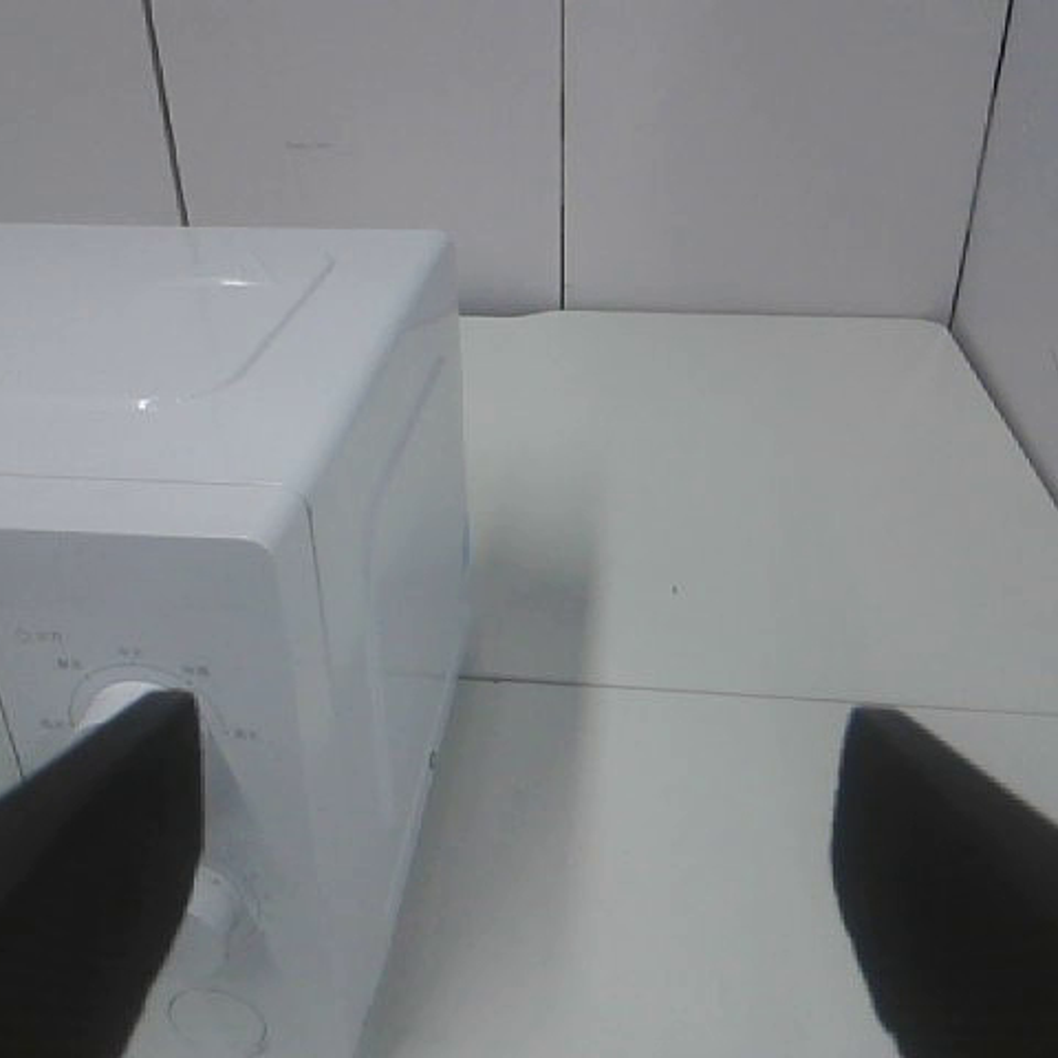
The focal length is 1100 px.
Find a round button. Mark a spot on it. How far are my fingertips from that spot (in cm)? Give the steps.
Where the fingertips would meet: pixel (532, 776), depth ≈ 12.0 cm
Round button: pixel (217, 1023), depth ≈ 39.6 cm
Forward = object depth - fingertip depth = 39.6 - 12.0 = 27.6 cm
Right of the fingertips ≈ -11.2 cm
Down from the fingertips ≈ 15.9 cm
Distance = sqrt(forward^2 + right^2 + down^2) = sqrt(27.6^2 + (-11.2)^2 + 15.9^2) = 33.8 cm
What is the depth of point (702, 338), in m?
1.012
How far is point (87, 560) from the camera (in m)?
0.302
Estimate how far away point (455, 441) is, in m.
0.557
